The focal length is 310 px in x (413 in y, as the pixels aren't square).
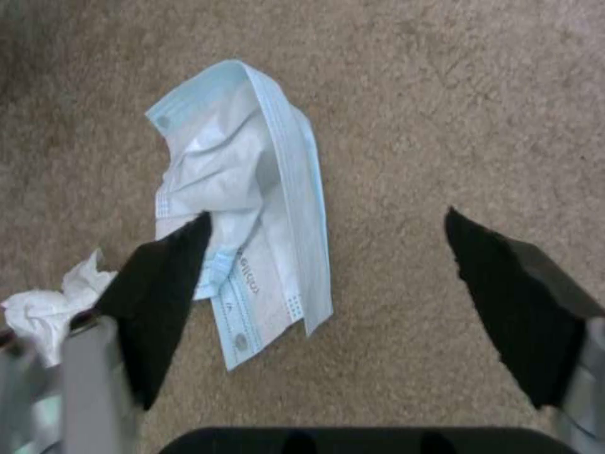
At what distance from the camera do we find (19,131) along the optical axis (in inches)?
8.27

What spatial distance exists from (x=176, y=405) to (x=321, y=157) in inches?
5.06

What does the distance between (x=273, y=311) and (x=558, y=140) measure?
159 millimetres

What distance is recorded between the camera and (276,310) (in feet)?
0.512

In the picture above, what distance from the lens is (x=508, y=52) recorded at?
165 millimetres

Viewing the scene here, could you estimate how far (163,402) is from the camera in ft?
0.546

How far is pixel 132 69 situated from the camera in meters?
0.203

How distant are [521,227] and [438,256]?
0.042m

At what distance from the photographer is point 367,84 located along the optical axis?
0.575 feet

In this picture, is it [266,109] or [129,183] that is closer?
[266,109]

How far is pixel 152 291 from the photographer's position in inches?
3.30

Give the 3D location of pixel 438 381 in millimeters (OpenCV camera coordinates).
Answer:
(65, 56, 147)

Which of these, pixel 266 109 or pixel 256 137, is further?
pixel 256 137

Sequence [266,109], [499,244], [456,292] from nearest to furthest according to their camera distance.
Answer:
[499,244], [266,109], [456,292]

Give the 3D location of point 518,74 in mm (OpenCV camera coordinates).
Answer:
(115, -61, 163)

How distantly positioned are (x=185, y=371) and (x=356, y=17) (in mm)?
181

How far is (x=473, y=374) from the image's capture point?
0.477ft

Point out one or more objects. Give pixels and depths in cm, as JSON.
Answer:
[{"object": "white tissue", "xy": [45, 309], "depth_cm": 13.3}, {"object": "crumpled light-blue face mask", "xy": [246, 188], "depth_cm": 15.8}]
